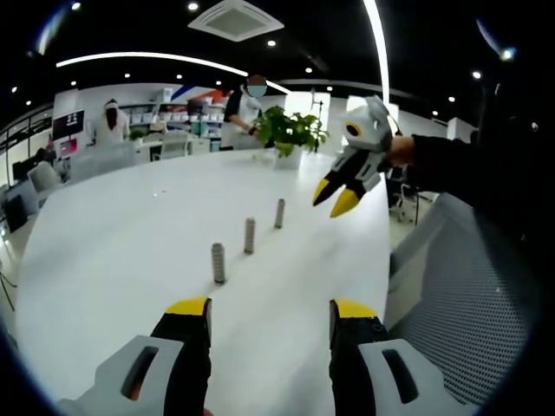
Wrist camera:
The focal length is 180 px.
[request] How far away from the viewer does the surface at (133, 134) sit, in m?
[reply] 2.350 m
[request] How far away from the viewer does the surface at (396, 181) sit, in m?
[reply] 2.684 m
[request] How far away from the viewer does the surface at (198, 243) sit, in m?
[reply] 0.284 m
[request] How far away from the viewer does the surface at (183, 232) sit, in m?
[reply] 0.307 m
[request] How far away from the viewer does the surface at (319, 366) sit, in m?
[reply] 0.128 m
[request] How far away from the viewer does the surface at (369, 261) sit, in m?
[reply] 0.291 m
